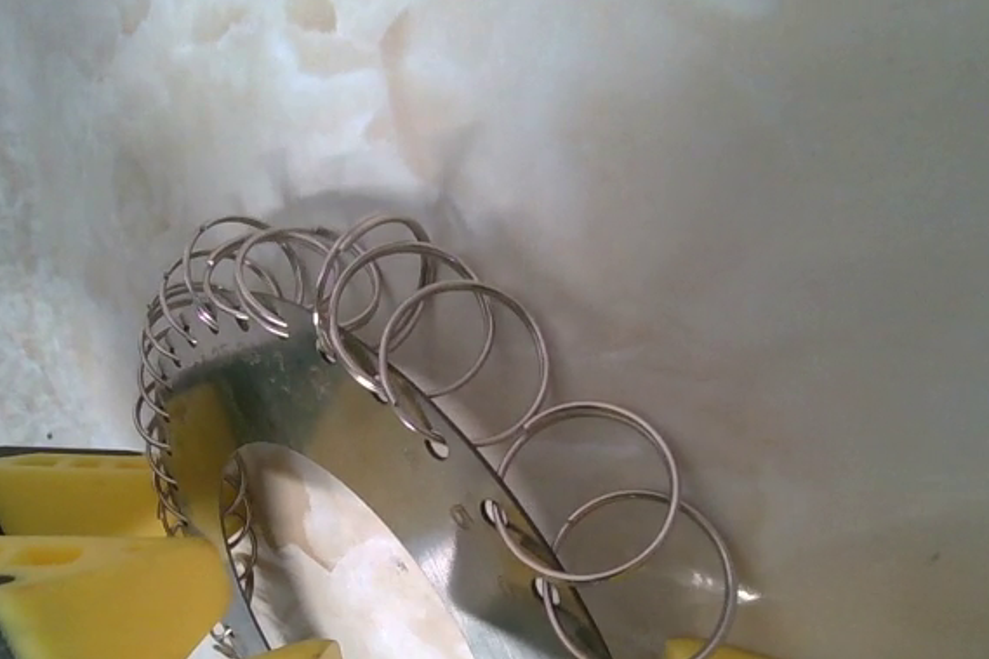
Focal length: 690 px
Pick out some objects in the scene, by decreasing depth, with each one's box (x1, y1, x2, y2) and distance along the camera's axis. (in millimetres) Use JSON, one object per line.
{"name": "metal wire ring", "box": [233, 228, 330, 337], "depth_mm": 126}
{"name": "metal wire ring", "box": [198, 240, 282, 332], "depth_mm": 118}
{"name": "metal wire ring", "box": [290, 228, 382, 330], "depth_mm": 115}
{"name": "metal wire ring", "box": [313, 216, 436, 341], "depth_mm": 114}
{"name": "metal wire ring", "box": [377, 280, 549, 447], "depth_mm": 97}

